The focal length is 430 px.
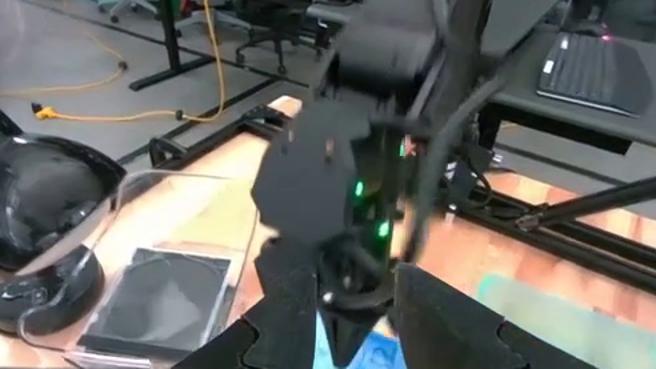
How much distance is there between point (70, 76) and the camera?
3088 millimetres

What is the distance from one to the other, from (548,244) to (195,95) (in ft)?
9.124

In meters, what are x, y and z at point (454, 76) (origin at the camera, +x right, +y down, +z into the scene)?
(0.084, -0.072, 0.301)

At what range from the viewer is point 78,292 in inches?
18.60

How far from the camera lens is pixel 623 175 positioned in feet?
8.224

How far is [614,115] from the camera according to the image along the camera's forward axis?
85.3 cm

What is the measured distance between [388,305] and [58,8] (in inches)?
208.34

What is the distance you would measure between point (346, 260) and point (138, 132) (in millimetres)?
2571

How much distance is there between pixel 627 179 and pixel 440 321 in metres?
2.899

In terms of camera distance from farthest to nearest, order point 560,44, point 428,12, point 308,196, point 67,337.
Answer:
point 560,44, point 67,337, point 428,12, point 308,196

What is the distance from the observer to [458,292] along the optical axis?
0.087 meters

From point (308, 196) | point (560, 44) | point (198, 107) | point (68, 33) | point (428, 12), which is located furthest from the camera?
point (68, 33)

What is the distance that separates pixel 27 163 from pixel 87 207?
0.056 m

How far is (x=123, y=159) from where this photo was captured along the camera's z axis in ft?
7.595

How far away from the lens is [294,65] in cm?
343.6

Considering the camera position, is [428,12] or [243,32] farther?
[243,32]

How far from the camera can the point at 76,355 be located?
0.434 m

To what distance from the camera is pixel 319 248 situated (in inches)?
10.95

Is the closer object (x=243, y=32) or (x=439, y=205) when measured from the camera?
(x=439, y=205)

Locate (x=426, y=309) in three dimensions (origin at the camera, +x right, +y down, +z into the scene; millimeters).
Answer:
(18, 24, 82)

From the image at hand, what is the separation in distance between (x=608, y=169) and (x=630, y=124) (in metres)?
2.015

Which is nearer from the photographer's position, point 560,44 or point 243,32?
point 560,44

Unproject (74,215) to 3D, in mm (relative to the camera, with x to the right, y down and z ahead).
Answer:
(-193, 23, 313)
